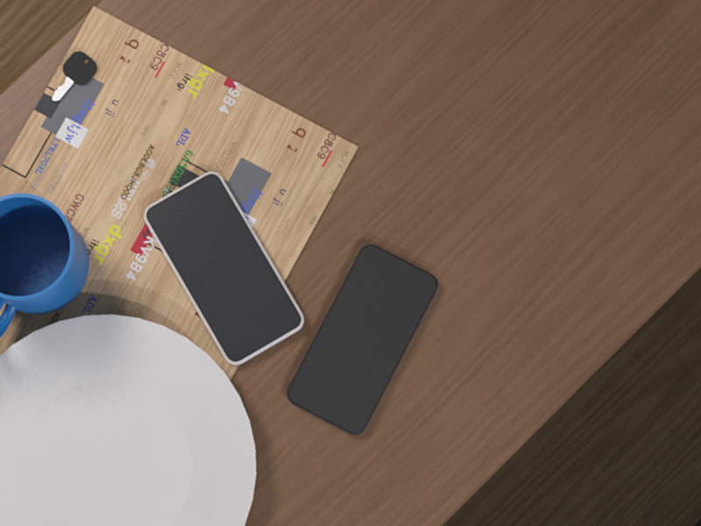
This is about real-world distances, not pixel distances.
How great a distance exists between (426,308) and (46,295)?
31.2 centimetres

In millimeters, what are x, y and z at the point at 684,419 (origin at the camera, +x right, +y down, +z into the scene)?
(406, 190, 2286)

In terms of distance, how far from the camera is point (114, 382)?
1545mm

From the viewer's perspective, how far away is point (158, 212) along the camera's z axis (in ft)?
5.119

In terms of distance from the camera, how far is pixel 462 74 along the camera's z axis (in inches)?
62.61

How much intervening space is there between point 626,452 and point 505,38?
82.8 cm

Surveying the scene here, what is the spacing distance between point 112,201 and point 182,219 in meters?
0.062

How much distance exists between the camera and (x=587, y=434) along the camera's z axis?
7.486ft

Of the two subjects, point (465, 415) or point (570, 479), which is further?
point (570, 479)

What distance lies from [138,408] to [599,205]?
0.419 metres

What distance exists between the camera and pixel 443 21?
1597 mm

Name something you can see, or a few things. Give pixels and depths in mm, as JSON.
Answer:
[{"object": "phone", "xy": [362, 339], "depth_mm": 1550}]

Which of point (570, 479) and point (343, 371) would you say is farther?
point (570, 479)

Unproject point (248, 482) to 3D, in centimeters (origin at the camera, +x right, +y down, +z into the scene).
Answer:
(-8.2, 17.7, 151.8)

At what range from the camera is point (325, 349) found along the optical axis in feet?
5.080

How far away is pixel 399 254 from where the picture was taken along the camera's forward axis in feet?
5.146

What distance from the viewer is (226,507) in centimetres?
152.0
